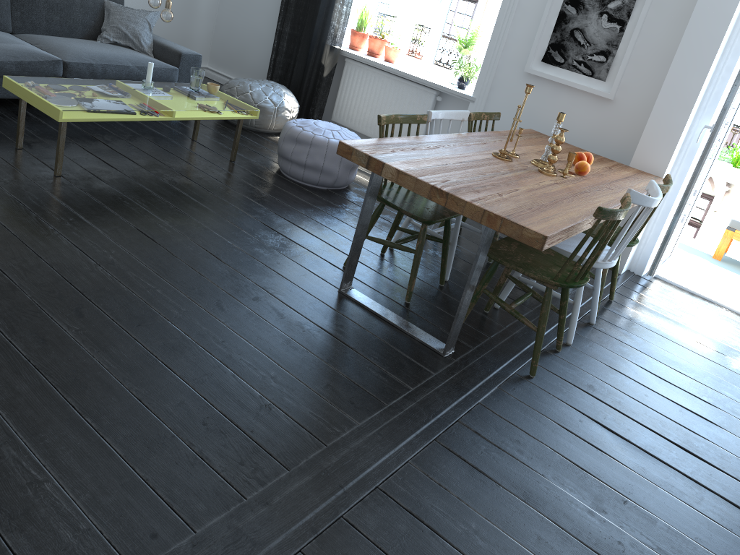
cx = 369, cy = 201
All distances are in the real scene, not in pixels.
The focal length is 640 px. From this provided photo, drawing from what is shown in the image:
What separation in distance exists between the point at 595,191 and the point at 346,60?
3.12 metres

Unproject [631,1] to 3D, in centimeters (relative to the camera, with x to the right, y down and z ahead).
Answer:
(176, -135, 429)

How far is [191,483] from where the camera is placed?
1763 millimetres

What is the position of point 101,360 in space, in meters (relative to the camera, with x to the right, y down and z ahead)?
(-0.91, 0.53, 2.15)

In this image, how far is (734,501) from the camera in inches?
91.7

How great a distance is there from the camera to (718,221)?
11.5 meters

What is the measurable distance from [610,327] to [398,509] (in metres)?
2.04

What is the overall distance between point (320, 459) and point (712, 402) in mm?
2046

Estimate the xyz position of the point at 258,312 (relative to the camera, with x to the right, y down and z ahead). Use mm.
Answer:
(-472, 469, 2689)

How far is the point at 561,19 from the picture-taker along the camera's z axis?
4.57 m

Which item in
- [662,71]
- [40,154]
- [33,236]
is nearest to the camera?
[33,236]

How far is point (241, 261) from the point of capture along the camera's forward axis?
10.1ft

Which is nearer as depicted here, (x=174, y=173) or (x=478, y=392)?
(x=478, y=392)

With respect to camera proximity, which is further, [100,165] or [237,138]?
[237,138]

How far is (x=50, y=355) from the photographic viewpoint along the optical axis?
2098 millimetres

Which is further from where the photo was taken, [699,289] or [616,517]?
[699,289]

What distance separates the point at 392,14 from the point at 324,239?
10.2ft

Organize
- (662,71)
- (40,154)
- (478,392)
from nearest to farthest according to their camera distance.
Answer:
(478,392), (40,154), (662,71)

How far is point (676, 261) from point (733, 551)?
3015mm

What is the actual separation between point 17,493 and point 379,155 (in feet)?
5.80

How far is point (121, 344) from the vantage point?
225 cm

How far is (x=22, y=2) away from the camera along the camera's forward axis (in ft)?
15.5

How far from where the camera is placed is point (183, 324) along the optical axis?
2.46m
